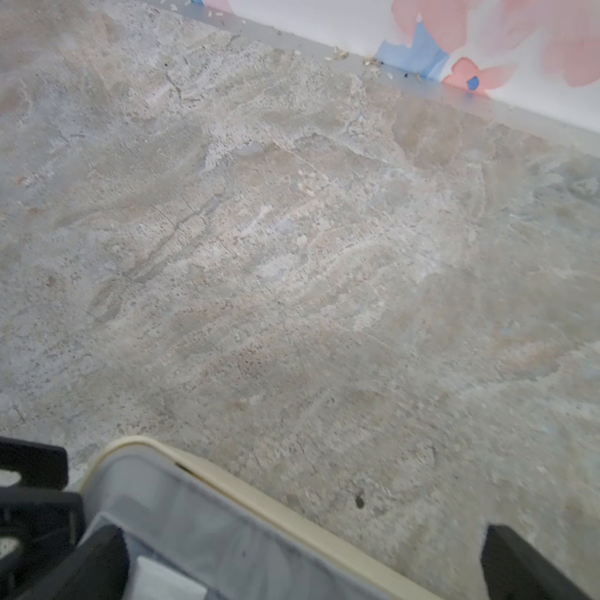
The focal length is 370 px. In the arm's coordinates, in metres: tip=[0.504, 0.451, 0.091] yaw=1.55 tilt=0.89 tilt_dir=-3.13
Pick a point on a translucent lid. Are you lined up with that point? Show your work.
Translucent lid: pixel (264, 553)
Spot straight below the gripper: (316, 543)
Error right in the image ~ -0.014 m
Error up in the image ~ -0.002 m
Image right, in the arm's axes = (cos(yaw), sin(yaw)) = (cos(1.55), sin(1.55)) = (0.021, 1.000)
Image up, in the arm's axes = (-sin(yaw), cos(yaw)) = (-1.000, 0.021)
Move = error right * image right + error up * image up = -0.014 * (0.021, 1.000) + (-0.002) * (-1.000, 0.021) = (0.002, -0.014) m
New position = tip + move = (0.504, 0.451) + (0.002, -0.014) = (0.506, 0.437) m
Distance to move = sqrt(0.002**2 + (-0.014)**2) = 0.014 m
Lined up (within 0.02 m)? 0.014 < 0.02, so yes
